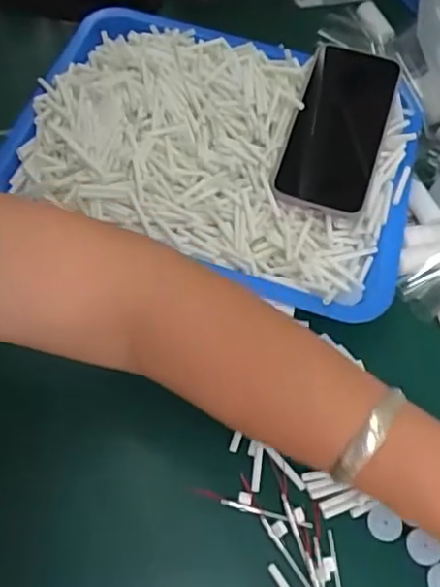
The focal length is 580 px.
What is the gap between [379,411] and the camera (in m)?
0.322

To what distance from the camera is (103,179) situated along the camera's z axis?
44.7 centimetres

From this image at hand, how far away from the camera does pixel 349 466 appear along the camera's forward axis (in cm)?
32.0

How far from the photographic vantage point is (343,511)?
392 mm

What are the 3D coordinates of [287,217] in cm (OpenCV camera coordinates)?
(5.3, -6.0, 45.8)

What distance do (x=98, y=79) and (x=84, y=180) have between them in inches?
3.43

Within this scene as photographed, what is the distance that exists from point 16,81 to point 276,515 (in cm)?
46.9

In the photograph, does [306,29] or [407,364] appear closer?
[407,364]

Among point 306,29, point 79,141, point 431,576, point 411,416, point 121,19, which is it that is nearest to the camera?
point 411,416

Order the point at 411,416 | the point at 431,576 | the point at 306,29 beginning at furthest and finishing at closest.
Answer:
the point at 306,29 > the point at 431,576 > the point at 411,416

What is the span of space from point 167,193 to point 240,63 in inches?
5.46

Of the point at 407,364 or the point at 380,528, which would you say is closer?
the point at 380,528

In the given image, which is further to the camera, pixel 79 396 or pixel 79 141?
pixel 79 141

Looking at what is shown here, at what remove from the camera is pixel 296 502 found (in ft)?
1.276

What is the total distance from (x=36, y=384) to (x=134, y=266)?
5.55 inches

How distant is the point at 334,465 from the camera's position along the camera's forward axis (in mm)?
322

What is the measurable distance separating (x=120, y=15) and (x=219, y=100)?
146 millimetres

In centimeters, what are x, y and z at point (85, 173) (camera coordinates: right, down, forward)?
(-10.4, -9.4, 44.3)

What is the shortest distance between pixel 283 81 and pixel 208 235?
0.495ft

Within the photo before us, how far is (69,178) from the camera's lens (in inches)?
17.54

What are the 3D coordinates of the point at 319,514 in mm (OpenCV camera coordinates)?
(63, 141, 389)

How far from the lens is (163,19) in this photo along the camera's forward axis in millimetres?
528

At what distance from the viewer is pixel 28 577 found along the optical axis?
0.373 metres
